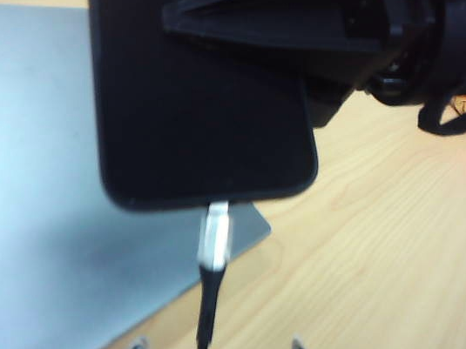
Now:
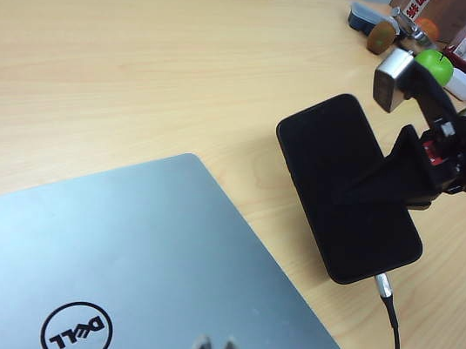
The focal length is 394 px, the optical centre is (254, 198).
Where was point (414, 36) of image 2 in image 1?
out of view
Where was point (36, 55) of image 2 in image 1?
out of view
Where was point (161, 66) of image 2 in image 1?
out of view
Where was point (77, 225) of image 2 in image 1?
out of view
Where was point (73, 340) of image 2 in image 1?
out of view
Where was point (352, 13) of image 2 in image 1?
out of view
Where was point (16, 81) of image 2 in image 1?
out of view
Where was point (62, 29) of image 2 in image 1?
out of view
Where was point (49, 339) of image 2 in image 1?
out of view
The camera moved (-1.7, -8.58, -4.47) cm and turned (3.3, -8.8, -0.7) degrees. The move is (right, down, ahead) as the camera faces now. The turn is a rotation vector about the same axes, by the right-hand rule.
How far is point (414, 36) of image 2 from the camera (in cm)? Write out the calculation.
Same point in image 1: out of view, so can't triangulate
Depth by eye ≈ 84.2 cm
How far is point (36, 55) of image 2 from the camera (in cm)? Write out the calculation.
Same point in image 1: out of view, so can't triangulate
Depth by eye ≈ 41.1 cm
